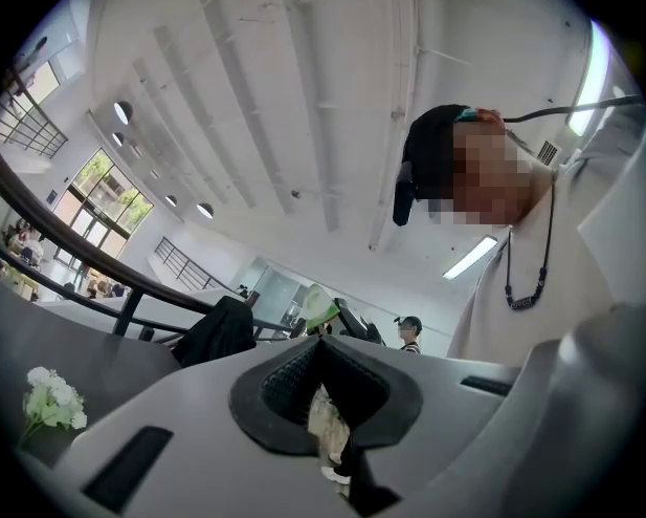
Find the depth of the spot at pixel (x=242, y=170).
348.4 cm.

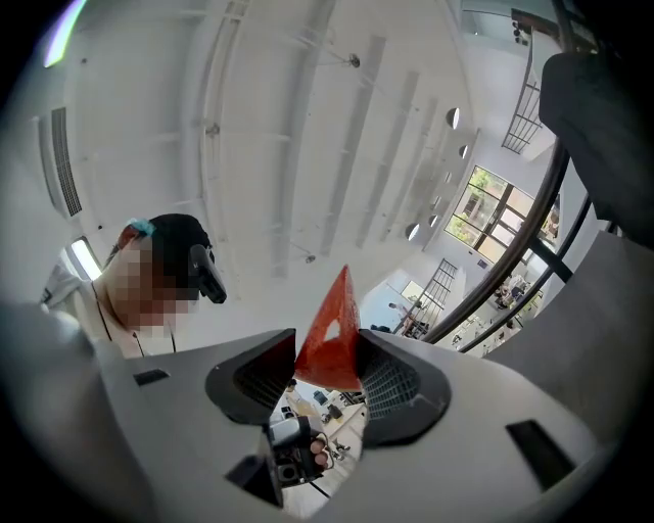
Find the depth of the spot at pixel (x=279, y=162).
202.9 cm.

